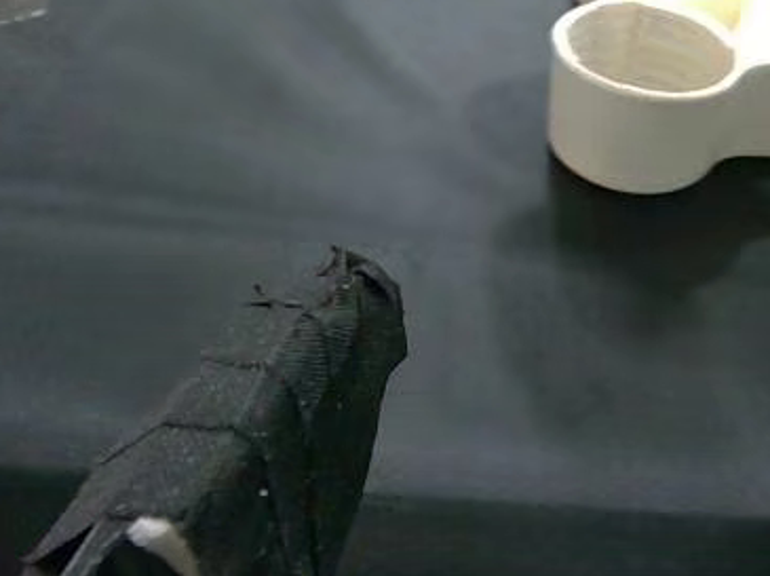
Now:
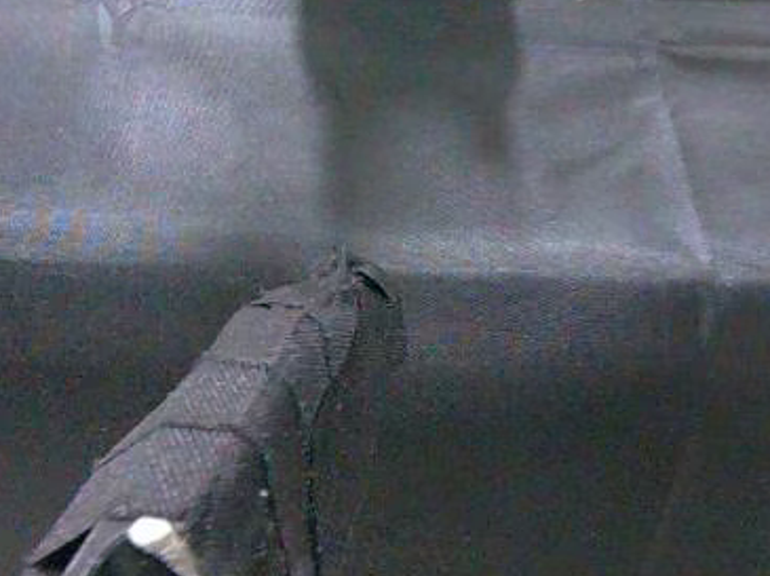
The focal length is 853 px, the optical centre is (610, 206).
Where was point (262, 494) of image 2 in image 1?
on the gripper
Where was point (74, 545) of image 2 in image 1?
on the gripper
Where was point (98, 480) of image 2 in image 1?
on the gripper
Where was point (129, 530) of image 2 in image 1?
on the gripper
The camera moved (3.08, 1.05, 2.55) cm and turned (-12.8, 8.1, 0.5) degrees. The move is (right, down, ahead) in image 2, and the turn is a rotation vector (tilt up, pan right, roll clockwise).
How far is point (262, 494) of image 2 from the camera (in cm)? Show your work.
In image 1: it moves with the camera, so can't triangulate
Depth ~ 6.8 cm
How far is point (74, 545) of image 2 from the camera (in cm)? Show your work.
In image 1: it moves with the camera, so can't triangulate
Depth ~ 5.8 cm
